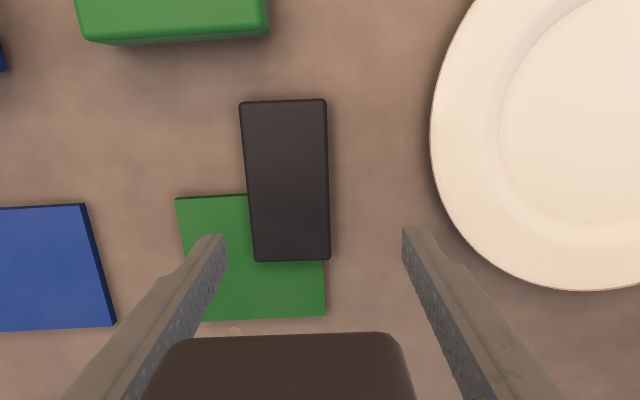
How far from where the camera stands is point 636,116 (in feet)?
0.691

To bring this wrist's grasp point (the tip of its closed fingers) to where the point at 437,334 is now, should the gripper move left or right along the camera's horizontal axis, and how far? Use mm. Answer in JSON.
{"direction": "right", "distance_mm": 40}

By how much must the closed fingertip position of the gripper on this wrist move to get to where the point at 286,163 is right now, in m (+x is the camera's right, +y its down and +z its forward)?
(-0.017, -0.043, 0.043)

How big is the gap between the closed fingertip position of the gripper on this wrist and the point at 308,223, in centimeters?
5.5

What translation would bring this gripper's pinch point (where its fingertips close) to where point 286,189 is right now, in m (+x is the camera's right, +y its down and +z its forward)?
(-0.017, -0.028, 0.048)

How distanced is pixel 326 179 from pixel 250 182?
0.045 meters

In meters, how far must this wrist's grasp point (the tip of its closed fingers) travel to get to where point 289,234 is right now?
0.059

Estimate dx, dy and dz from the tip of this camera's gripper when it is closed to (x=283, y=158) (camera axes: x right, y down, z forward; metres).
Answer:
(-0.018, -0.045, 0.042)

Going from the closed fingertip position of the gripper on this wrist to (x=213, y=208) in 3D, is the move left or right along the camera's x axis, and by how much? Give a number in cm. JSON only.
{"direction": "left", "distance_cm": 6.4}

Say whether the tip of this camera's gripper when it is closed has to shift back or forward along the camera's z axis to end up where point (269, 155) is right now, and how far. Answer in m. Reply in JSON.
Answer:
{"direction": "forward", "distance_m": 0.042}

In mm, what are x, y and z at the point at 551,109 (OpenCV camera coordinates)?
(134, -52, 210)

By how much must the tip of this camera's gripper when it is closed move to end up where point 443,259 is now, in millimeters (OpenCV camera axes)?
(48, 0, -36)

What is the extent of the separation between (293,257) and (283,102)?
9.5 cm

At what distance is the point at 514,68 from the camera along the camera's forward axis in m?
0.201

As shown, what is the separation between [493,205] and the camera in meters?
0.219

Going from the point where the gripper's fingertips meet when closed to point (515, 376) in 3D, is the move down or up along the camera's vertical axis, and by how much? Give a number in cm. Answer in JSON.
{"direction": "down", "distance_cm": 1.7}

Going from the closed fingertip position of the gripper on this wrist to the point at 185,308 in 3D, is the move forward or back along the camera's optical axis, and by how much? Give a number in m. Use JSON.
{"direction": "back", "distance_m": 0.050}

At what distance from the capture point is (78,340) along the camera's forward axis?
0.872 feet

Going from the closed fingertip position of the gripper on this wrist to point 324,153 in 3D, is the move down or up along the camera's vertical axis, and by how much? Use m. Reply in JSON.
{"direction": "up", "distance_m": 0.048}

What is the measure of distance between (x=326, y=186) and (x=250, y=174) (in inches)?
1.78
